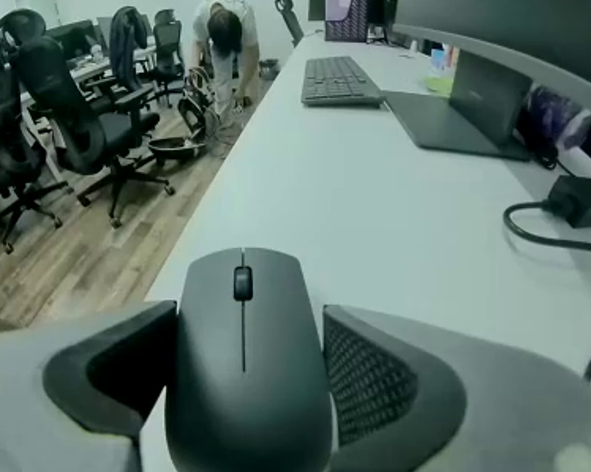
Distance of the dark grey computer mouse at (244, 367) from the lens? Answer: Approx. 78 millimeters.
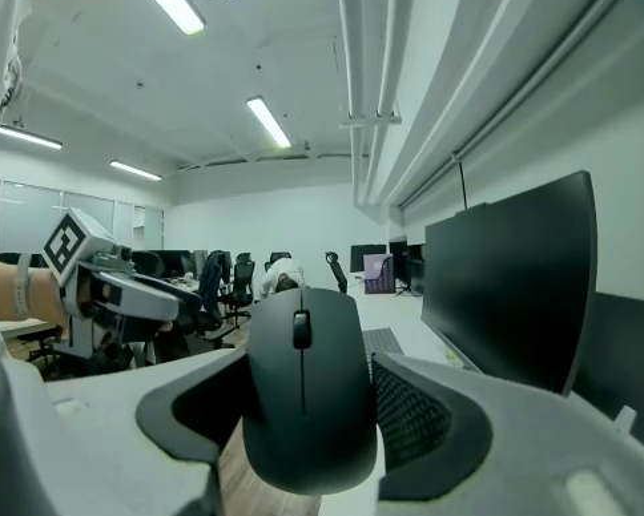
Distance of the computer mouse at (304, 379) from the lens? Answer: Approx. 93 millimeters.
